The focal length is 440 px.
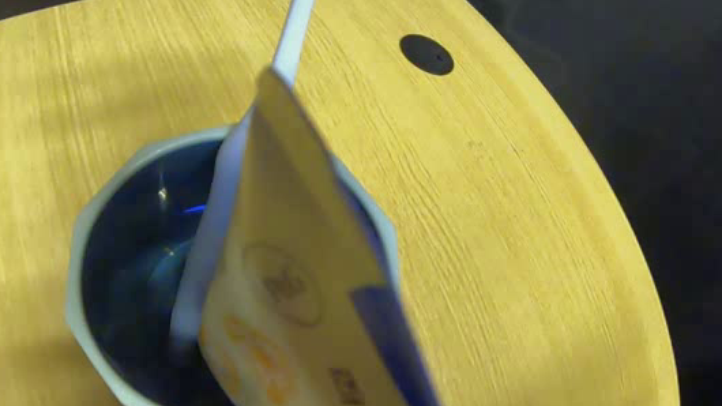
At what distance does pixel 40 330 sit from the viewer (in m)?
0.209

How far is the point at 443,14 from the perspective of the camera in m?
0.490

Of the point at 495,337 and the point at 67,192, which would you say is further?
the point at 495,337

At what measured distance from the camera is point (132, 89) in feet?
0.995

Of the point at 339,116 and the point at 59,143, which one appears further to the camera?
the point at 339,116

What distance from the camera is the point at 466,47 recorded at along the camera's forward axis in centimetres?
47.2

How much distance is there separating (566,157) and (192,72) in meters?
0.390

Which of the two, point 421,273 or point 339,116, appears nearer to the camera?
point 421,273

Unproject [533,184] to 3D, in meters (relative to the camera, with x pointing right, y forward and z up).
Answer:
(0.171, 0.408, 0.020)

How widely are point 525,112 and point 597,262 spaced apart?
0.631 feet

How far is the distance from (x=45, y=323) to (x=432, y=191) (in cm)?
30.5

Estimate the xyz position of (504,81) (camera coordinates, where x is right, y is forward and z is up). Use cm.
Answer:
(17.2, 46.9, 15.3)

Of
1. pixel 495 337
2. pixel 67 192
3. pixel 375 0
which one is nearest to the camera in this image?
pixel 67 192

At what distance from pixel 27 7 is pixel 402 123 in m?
0.383

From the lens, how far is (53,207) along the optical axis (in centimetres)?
24.4

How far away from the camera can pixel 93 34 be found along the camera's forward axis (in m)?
0.314

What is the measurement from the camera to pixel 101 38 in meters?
0.315

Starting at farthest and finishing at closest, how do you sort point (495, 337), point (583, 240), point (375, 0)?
point (375, 0) > point (583, 240) > point (495, 337)

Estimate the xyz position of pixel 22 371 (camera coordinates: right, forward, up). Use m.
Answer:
(-0.200, 0.193, -0.122)

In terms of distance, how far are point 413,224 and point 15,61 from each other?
14.60 inches

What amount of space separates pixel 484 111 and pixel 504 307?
0.712 ft

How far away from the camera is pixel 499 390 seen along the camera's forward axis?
0.302m

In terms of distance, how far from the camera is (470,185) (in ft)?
1.233
